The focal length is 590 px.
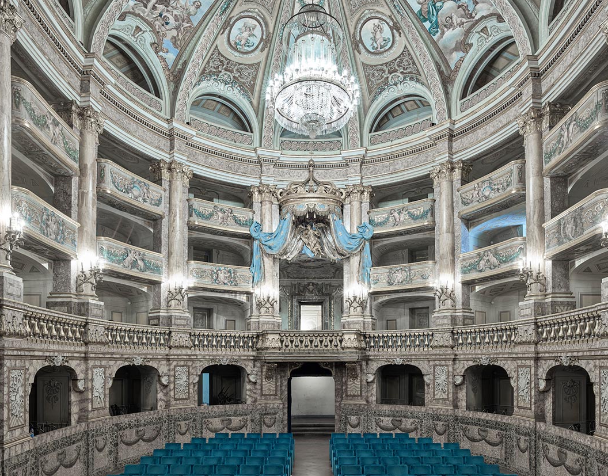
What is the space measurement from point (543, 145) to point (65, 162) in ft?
43.1

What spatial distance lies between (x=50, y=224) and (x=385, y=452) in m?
9.93

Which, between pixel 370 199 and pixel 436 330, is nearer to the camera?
pixel 436 330

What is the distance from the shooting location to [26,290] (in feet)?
58.5

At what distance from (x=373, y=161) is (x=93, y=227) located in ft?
37.6

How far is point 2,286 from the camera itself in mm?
11535

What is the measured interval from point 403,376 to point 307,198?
9356mm

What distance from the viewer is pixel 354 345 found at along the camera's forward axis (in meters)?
21.2

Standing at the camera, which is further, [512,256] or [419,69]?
[419,69]

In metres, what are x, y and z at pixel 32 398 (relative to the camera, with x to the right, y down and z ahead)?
(-7.24, 4.28, 15.89)

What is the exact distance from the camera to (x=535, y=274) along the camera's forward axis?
53.0ft

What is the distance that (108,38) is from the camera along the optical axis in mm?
19423

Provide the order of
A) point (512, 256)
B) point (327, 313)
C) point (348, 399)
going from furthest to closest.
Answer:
point (327, 313) > point (348, 399) > point (512, 256)

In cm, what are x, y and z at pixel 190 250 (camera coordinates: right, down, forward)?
(-479, 51, 2508)

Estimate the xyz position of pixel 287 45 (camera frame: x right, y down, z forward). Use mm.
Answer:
(-673, -7646, 23406)

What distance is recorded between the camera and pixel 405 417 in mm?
20628

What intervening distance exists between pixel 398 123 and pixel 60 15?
547 inches

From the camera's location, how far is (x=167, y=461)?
12.9 metres

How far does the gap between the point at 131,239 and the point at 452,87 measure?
13.6 metres

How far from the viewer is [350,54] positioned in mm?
23411

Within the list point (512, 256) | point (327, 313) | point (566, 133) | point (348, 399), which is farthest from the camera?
point (327, 313)

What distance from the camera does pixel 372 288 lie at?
2276 centimetres
